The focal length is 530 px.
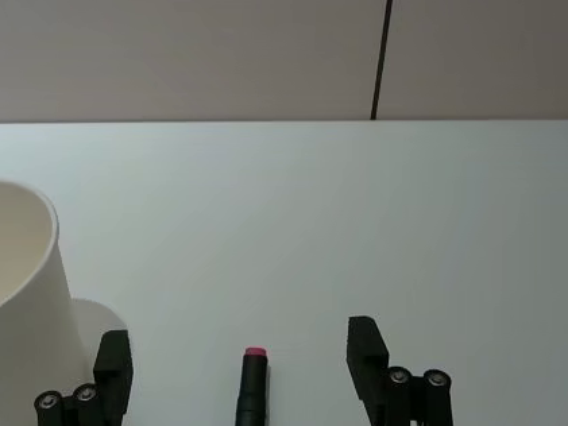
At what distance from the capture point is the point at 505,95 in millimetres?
457

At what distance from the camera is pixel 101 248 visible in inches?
14.37

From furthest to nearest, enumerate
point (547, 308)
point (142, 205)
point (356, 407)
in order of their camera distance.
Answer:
point (142, 205)
point (547, 308)
point (356, 407)

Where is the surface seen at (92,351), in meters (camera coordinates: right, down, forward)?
(-0.114, 0.082, 0.309)

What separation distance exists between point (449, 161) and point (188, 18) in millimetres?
236

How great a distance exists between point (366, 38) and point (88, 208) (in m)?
0.254

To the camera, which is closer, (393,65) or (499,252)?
(499,252)

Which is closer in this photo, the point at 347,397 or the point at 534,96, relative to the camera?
the point at 347,397

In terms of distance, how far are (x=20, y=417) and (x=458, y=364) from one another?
236 millimetres

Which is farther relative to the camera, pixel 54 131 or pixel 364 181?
pixel 54 131

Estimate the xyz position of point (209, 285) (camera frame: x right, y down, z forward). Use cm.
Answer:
(-4.9, 4.7, 34.6)

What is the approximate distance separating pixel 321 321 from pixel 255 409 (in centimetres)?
7.4

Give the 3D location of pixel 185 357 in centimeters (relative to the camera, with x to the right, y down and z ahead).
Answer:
(-5.8, 8.5, 31.0)

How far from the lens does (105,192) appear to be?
0.406 m

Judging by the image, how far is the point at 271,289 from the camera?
34.6 cm

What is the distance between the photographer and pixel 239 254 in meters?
0.365

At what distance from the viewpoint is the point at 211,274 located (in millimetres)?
352

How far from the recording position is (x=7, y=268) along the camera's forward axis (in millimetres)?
264

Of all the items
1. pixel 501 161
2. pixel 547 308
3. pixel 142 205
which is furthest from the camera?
pixel 501 161

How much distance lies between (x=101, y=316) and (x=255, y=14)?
0.251 metres

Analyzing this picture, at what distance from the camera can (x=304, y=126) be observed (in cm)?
46.8

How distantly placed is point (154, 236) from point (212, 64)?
0.521 feet

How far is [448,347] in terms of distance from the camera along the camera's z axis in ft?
1.065
